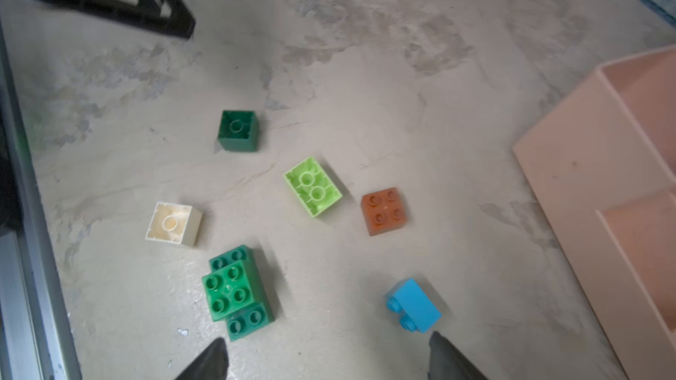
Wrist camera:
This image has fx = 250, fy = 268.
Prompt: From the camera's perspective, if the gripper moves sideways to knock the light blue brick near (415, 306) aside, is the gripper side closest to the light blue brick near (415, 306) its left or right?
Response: right

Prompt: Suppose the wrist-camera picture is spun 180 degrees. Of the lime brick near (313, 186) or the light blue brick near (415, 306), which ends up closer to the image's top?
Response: the light blue brick

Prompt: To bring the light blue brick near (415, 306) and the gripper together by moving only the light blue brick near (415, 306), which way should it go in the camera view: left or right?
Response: left

